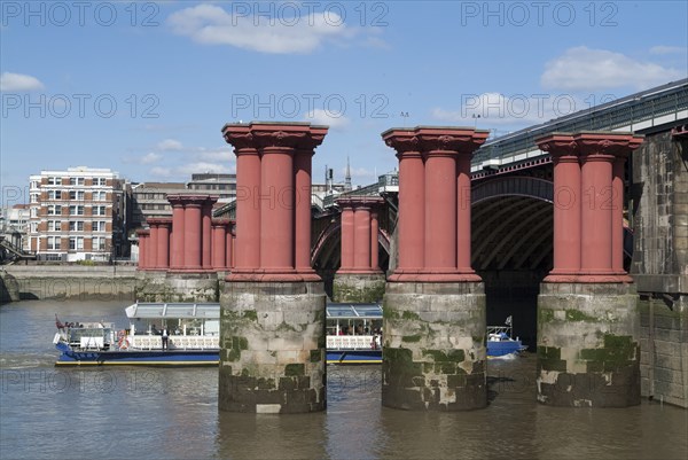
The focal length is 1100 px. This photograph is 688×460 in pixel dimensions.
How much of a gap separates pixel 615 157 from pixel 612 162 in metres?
0.22

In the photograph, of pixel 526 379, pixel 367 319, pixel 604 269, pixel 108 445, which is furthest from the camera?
pixel 367 319

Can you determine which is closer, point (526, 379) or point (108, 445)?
point (108, 445)

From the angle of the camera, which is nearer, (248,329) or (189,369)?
(248,329)

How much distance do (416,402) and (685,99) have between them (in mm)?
16914

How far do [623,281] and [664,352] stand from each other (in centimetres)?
342

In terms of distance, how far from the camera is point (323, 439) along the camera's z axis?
131ft

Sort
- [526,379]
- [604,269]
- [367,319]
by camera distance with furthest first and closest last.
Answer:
1. [367,319]
2. [526,379]
3. [604,269]

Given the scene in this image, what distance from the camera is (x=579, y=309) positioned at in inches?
1842

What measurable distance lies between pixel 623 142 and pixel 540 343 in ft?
30.8

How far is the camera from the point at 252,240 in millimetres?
44156

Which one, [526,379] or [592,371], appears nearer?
[592,371]

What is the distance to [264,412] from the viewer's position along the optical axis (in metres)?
43.0

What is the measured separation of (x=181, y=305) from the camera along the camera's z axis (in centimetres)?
6962

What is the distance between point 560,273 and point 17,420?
77.4 feet

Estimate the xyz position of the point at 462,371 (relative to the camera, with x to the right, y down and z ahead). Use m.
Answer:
(4.82, 5.73, 44.69)

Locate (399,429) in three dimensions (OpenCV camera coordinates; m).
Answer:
(2.12, 7.61, 41.97)

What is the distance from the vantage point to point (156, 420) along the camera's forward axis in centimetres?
4491

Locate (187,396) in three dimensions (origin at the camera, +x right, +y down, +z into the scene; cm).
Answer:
(-737, 783, 5181)

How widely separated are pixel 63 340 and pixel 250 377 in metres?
25.8

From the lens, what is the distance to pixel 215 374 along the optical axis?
61031mm

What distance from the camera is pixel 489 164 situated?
67875 millimetres

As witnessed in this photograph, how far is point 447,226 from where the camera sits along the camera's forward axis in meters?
45.5
